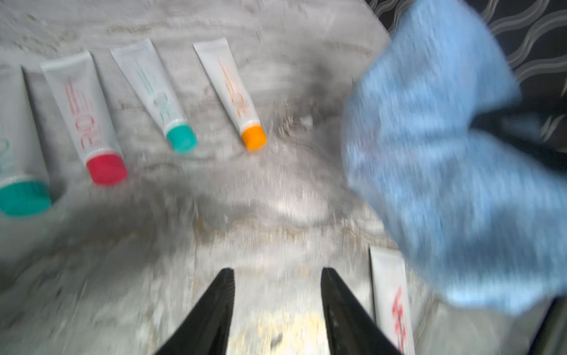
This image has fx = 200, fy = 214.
Which side of centre would the blue cloth at (469,203) appear on in a copy of this photo wrongly mirrored left-to-right once, left or right? Answer: Left
Using screen coordinates where y increases downward, is the dy needed to move a cursor from the orange cap at (255,139) to the white toothpaste tube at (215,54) positive or negative? Answer: Negative
Suppose I mirror this picture across its vertical axis. Would the blue cloth at (469,203) then appear on the left or right? Answer: Left
Calling sorted(objects, key=lambda o: o.y) on pixel coordinates with y pointing down, which is first, the white toothpaste tube or the orange cap at (255,139)? Answer: The white toothpaste tube
